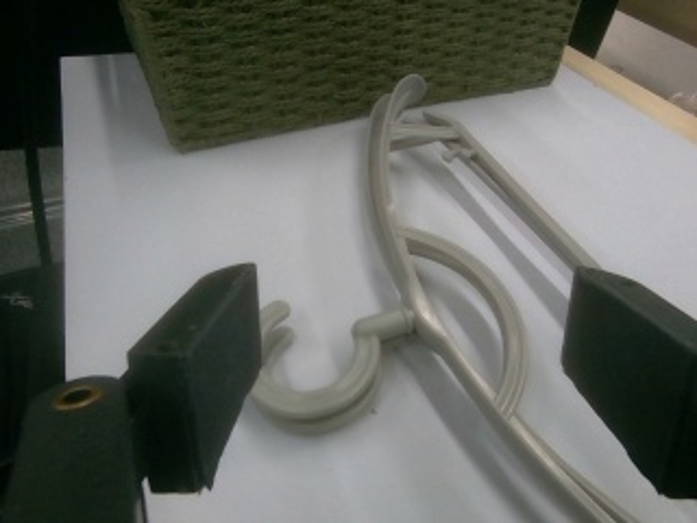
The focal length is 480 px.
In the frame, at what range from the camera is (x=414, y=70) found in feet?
1.320

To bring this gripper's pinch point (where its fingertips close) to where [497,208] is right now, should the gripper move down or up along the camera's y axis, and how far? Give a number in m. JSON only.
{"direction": "up", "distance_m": 0.044}

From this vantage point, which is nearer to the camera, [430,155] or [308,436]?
[308,436]

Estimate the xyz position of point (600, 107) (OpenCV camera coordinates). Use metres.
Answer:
(0.246, -0.150, 0.449)

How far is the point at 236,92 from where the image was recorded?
0.348 m

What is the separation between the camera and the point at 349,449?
208mm

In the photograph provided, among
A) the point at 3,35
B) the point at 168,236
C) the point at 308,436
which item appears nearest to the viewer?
the point at 308,436

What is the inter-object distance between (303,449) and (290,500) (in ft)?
0.069

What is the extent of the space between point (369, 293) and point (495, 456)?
0.355 ft

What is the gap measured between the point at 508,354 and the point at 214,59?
27.0cm

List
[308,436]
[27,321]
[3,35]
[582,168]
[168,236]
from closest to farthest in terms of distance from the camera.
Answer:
[308,436]
[168,236]
[27,321]
[582,168]
[3,35]

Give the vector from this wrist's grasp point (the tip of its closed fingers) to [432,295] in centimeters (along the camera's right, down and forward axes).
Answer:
(3.5, 1.3, 16.0)

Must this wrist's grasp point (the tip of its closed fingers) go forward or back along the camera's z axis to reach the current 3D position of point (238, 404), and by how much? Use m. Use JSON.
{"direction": "back", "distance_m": 0.023}

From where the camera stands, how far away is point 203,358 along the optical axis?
7.3cm

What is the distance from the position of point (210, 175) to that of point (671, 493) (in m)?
0.325

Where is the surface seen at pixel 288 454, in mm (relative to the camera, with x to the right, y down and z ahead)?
(-26, 84, 206)

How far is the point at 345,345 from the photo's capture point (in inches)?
9.70

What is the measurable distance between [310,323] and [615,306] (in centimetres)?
18.6

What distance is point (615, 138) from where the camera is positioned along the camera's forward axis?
408 mm

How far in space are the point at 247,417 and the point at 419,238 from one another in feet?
0.441

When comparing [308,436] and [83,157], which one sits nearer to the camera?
[308,436]

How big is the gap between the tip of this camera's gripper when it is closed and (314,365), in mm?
137

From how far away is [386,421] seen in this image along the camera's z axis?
0.218 m

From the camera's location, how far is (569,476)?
0.640ft

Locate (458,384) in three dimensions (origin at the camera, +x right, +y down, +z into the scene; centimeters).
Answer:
(5.5, 6.1, 23.2)

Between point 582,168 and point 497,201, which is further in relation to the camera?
point 582,168

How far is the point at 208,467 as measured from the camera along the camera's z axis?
0.246ft
